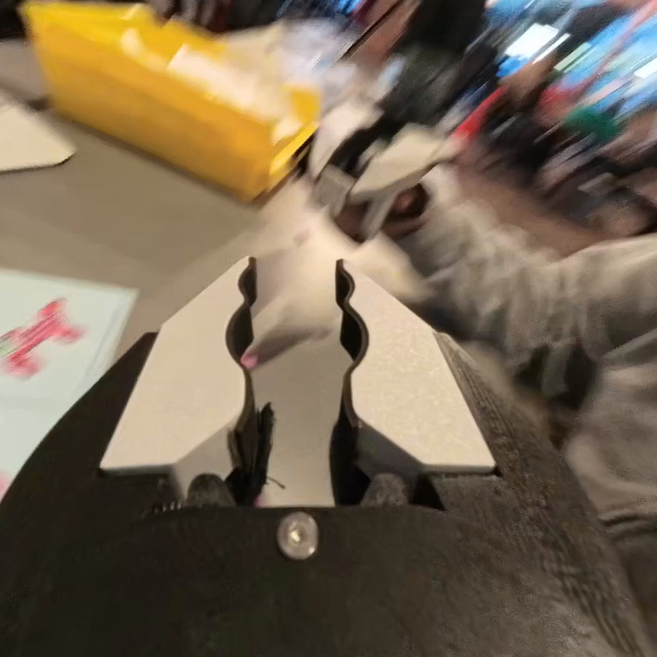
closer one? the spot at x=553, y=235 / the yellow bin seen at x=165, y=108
The yellow bin seen at x=165, y=108, it seems.

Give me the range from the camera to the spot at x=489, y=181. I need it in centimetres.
366.1 centimetres or so.

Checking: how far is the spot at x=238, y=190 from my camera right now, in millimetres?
The spot at x=238, y=190 sits about 396 millimetres away.

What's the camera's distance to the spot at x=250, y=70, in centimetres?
Looks like 44.3 centimetres.

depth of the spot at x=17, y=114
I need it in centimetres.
Close to 33.5 centimetres.

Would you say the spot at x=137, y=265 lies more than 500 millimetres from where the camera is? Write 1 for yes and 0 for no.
0

